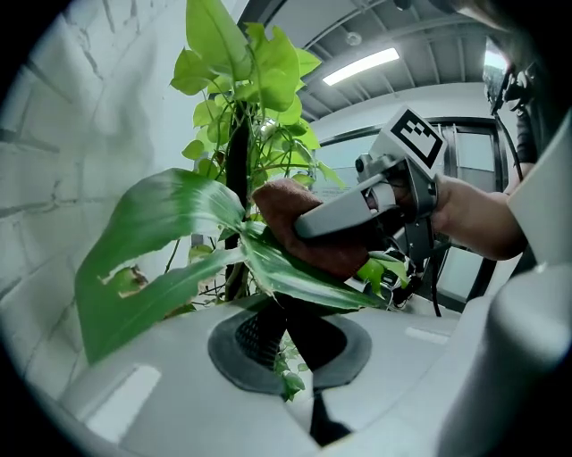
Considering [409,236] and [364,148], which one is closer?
[409,236]

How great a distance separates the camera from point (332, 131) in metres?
2.680

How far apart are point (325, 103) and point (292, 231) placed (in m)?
3.675

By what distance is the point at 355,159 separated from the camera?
93.44 inches

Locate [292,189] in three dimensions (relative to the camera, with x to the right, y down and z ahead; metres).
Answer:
(0.007, -0.038, 0.136)

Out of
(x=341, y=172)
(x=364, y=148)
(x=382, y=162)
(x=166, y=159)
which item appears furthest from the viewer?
(x=341, y=172)

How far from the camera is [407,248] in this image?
0.111m

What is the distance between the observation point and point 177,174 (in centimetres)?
10.8

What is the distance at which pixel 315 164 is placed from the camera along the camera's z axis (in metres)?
0.355

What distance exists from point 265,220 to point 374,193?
111 millimetres

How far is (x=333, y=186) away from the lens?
280.5cm

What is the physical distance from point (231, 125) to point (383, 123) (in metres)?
2.809

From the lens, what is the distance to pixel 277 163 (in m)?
0.422

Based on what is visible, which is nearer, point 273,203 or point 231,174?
point 273,203

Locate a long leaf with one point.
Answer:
[294,277]

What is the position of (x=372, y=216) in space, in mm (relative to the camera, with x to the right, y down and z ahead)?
(76, -9, 107)

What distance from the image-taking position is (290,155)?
1.263ft

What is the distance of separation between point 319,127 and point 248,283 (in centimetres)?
391.6
